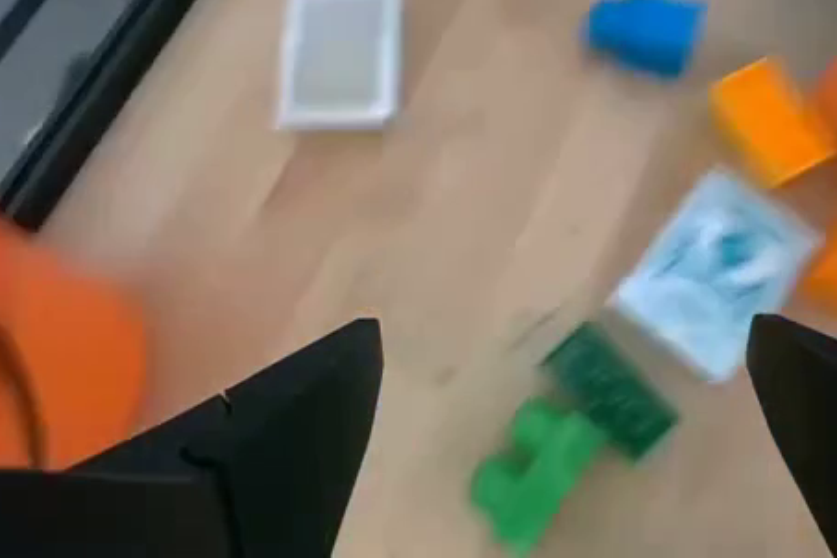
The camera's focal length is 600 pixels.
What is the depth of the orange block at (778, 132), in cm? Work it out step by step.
Physical span: about 6.4 cm
Endpoints: (738, 71), (804, 171)
Span in the image = sqrt((804 - 738)^2 + (171 - 71)^2) = 120 px
Depth = focal length * physical span / span in the image = 600 * 6.4 / 120 = 32.0 cm
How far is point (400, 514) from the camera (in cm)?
28.9
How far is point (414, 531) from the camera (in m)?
0.29
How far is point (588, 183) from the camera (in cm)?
33.3
